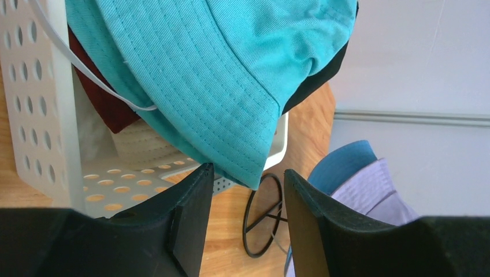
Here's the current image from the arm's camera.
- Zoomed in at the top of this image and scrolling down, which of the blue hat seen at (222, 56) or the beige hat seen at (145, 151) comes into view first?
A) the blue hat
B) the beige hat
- A) the blue hat
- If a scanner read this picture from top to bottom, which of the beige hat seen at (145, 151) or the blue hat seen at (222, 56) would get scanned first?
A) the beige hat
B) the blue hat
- B) the blue hat
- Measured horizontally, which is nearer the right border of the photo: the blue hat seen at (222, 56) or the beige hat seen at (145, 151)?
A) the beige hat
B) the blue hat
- B) the blue hat
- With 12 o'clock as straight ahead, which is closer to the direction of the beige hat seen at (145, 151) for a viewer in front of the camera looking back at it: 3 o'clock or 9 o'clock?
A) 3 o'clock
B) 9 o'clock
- A) 3 o'clock
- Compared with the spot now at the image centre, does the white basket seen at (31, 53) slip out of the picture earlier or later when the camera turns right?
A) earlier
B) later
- A) earlier
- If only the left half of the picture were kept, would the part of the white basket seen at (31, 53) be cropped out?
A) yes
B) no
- B) no
